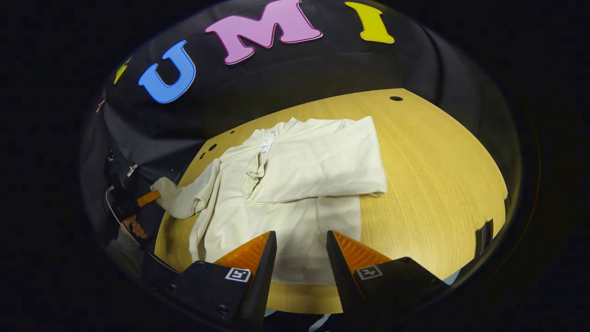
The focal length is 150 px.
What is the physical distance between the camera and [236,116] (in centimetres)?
62.3

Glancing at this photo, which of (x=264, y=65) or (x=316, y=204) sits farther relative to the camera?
(x=264, y=65)

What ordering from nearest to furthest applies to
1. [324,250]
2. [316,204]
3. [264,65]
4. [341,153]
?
[324,250]
[316,204]
[341,153]
[264,65]

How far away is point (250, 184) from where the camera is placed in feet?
1.07

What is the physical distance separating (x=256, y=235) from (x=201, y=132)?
689 mm

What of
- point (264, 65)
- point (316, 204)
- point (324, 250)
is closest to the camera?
point (324, 250)

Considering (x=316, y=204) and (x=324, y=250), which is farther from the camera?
(x=316, y=204)

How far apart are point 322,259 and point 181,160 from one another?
901mm

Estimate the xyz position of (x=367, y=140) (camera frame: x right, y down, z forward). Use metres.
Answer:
(0.153, -0.071, 0.284)

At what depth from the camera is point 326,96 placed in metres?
0.58

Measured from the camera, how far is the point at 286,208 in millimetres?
270

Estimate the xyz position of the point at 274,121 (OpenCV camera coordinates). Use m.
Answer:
(-0.086, -0.224, 0.578)

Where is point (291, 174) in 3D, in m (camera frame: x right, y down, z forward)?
(-0.010, 0.013, 0.321)

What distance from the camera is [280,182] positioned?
315 mm

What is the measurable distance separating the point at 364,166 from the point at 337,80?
49.1 cm

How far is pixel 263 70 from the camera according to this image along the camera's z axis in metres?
0.44

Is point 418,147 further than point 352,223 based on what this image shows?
Yes

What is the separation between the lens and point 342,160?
287 mm

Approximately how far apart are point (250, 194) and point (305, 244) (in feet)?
0.58

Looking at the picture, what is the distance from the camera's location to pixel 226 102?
1.760ft

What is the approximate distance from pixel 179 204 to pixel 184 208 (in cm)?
5.2

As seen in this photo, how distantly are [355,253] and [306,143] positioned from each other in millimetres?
328

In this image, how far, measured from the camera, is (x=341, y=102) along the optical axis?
0.53 m
